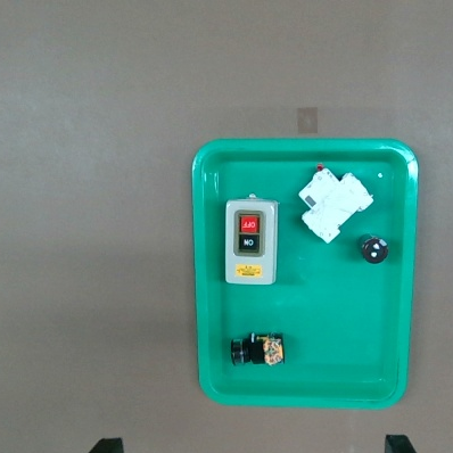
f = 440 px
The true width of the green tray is 26.3cm.
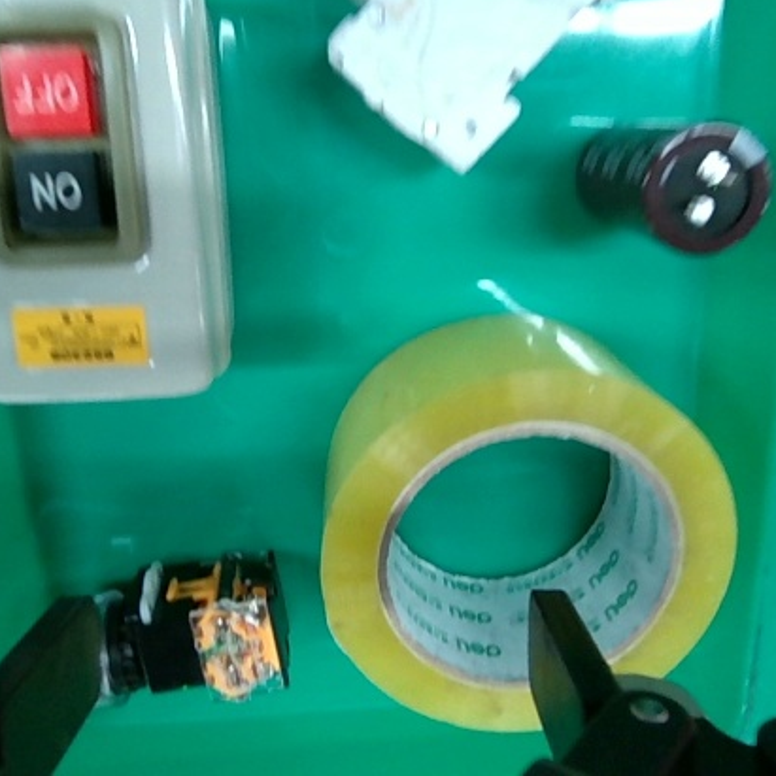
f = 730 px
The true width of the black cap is 2.7cm.
